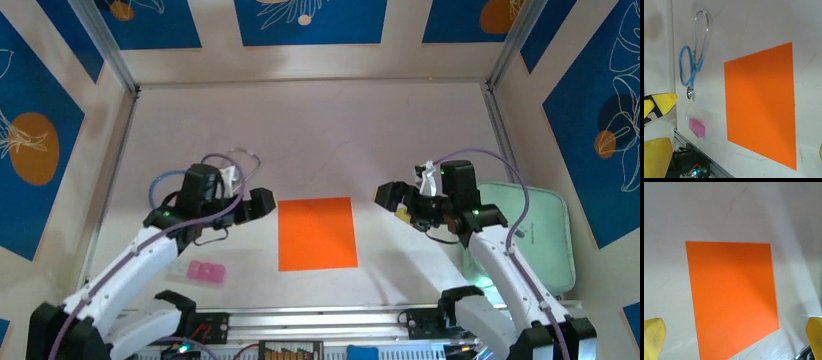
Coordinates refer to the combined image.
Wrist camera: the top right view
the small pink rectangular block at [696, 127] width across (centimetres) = 4.2
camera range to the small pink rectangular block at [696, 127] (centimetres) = 49.3
